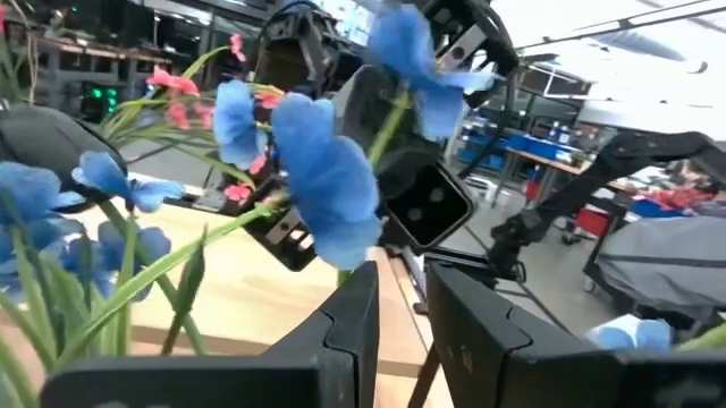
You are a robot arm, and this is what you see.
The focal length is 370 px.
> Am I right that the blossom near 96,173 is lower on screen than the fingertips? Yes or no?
no
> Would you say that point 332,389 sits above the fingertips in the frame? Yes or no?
no
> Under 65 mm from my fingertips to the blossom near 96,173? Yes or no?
no
